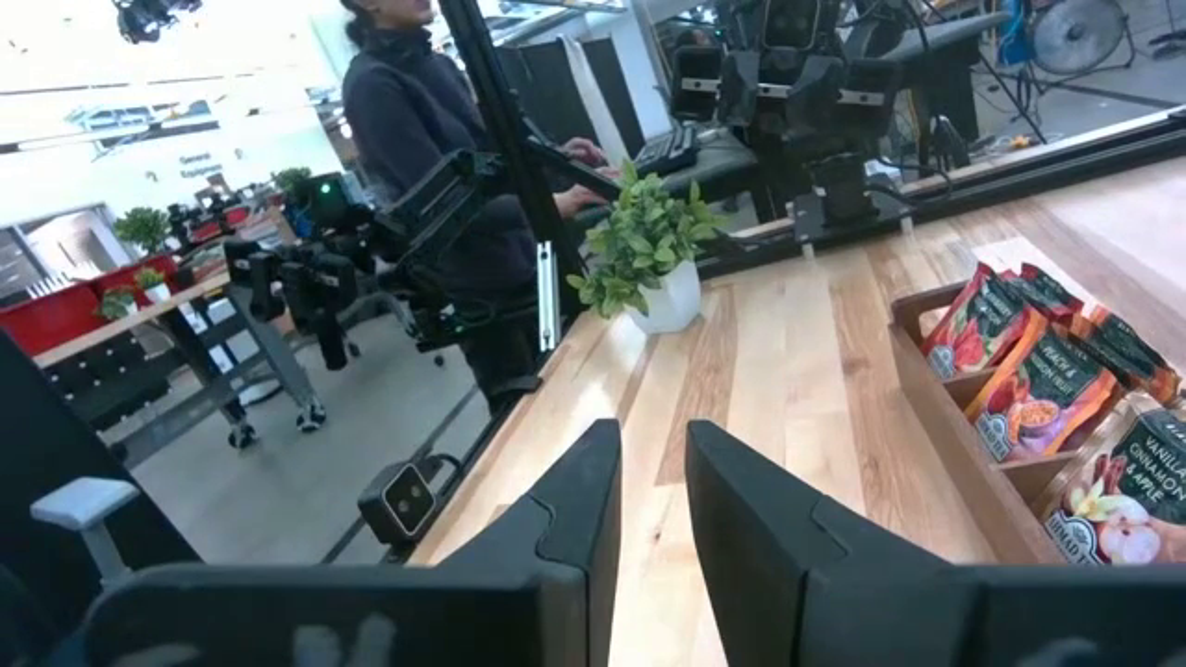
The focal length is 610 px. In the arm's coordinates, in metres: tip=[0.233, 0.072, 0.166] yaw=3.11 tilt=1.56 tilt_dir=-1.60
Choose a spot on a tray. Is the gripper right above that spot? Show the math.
Tray: at (997, 488)
Where the gripper would land: below the image
Offset right in the image ≈ 0.122 m
Offset up in the image ≈ 0.118 m
Image right, in the arm's axes = (cos(yaw), sin(yaw)) = (cos(3.11), sin(3.11)) = (-1.000, 0.032)
Image up, in the arm's axes = (-sin(yaw), cos(yaw)) = (-0.032, -1.000)
Move = offset right · image right + offset up · image up = 0.122 · (-1.000, 0.032) + 0.118 · (-0.032, -1.000) = (-0.126, -0.114) m
Target = tip + move = (0.233, 0.072) + (-0.126, -0.114) = (0.107, -0.042) m
Length of the move = √((-0.126)² + (-0.114)²) = 0.170 m
Lined up (within 0.02 m)? 0.170 ≥ 0.02, so no
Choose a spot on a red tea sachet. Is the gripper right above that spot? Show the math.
Red tea sachet: at (973, 336)
Where the gripper would land: below the image
Offset right in the image ≈ 0.176 m
Offset up in the image ≈ 0.228 m
Image right, in the arm's axes = (cos(yaw), sin(yaw)) = (cos(3.11), sin(3.11)) = (-1.000, 0.032)
Image up, in the arm's axes = (-sin(yaw), cos(yaw)) = (-0.032, -1.000)
Move = offset right · image right + offset up · image up = 0.176 · (-1.000, 0.032) + 0.228 · (-0.032, -1.000) = (-0.183, -0.222) m
Target = tip + move = (0.233, 0.072) + (-0.183, -0.222) = (0.050, -0.150) m
Length of the move = √((-0.183)² + (-0.222)²) = 0.288 m
Lined up (within 0.02 m)? 0.288 ≥ 0.02, so no
